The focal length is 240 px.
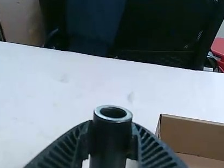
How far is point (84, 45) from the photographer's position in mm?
596

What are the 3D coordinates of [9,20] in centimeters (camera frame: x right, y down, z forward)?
(-56.9, -35.3, 138.7)

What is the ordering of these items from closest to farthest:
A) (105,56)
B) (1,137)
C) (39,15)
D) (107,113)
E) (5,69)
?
1. (107,113)
2. (1,137)
3. (5,69)
4. (105,56)
5. (39,15)

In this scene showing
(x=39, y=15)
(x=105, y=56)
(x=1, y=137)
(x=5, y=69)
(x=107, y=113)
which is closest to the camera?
(x=107, y=113)

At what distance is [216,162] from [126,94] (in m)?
0.17

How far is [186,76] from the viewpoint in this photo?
0.47 m

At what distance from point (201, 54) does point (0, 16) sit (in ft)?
3.42

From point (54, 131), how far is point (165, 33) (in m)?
0.54

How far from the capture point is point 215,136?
0.865ft

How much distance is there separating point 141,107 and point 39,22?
1.54 meters

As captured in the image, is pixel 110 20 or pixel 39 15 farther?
pixel 39 15

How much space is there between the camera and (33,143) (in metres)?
0.29

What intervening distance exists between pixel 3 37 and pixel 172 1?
1.03 meters

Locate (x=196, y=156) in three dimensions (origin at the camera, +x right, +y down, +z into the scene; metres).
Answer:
(0.102, 0.088, 0.292)

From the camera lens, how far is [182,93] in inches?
16.39

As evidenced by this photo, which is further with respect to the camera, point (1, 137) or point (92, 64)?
point (92, 64)

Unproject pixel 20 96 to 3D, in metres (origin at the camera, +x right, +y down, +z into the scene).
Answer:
(-0.133, 0.019, 0.359)

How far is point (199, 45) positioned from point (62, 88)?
21.35 inches

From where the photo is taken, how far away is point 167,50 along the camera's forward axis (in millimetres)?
795

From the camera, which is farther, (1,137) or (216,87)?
(216,87)

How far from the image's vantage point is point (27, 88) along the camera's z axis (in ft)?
1.24

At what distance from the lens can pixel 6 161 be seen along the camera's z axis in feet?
0.87

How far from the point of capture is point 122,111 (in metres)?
0.13
